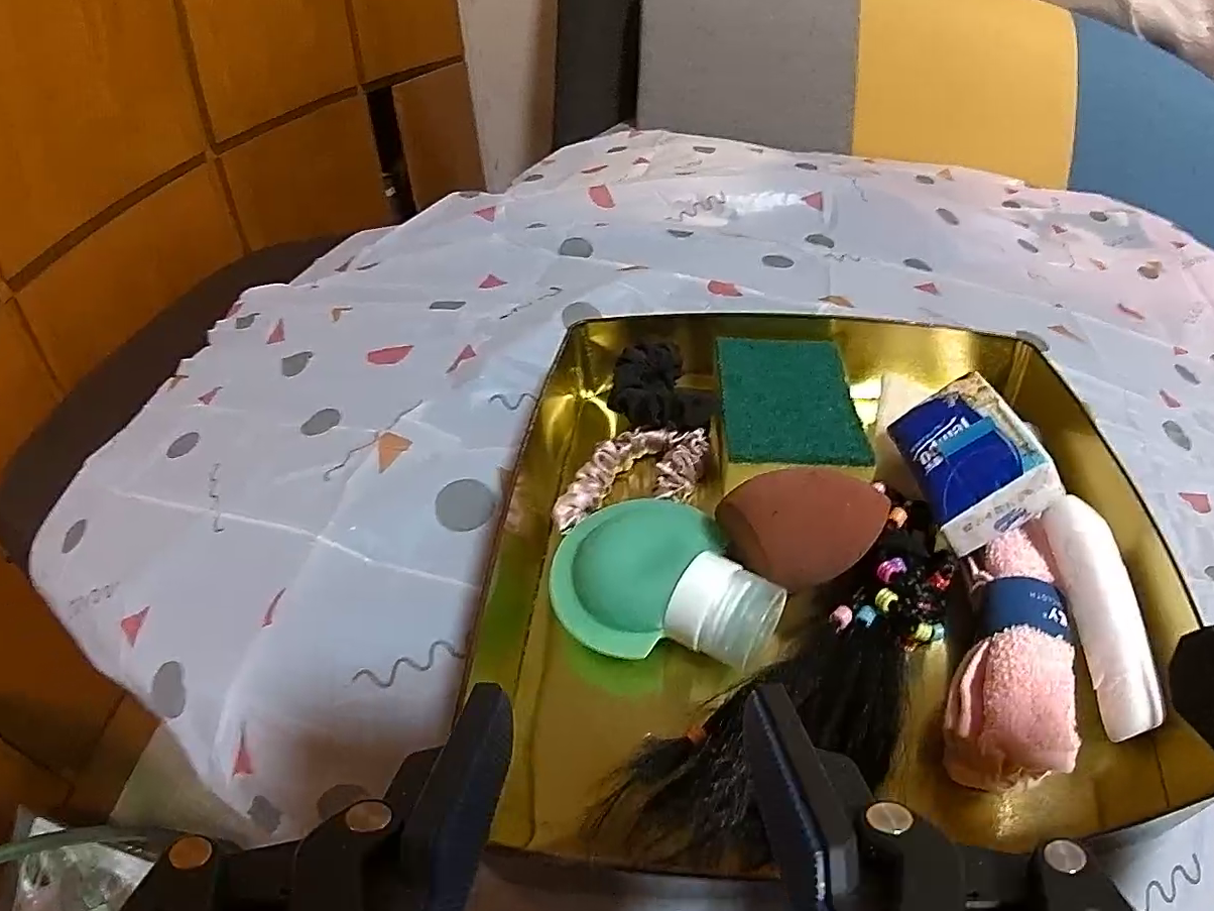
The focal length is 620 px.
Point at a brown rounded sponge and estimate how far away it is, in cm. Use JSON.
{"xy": [805, 522], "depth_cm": 21.9}
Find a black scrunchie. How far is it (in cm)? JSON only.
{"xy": [642, 393], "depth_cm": 29.6}
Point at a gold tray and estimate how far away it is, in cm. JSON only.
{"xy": [581, 708], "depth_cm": 22.2}
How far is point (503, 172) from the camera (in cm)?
134.7
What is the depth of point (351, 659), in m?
0.241
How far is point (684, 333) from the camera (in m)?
0.327
